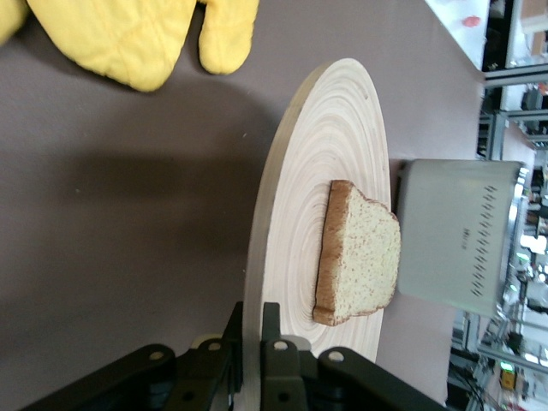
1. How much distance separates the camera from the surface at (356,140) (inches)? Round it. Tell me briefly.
Somewhere near 11in.
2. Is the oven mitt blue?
No, it's yellow.
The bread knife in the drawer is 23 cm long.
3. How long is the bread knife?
23 cm
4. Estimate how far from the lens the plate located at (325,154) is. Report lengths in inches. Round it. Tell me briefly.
About 10in.
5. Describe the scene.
A slice of bread rests on a round wooden board, with a black gripper at the board's edge. A pale appliance that looks like a toaster stands next to the board, and part of a yellow mitt lies on the grey-brown table. A cluttered room with metal framing is visible in the background.
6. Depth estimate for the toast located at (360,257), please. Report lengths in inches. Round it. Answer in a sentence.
It's 11in away.
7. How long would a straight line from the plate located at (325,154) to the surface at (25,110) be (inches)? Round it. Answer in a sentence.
They're about 7in apart.
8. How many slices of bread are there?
There is one slice of bread.
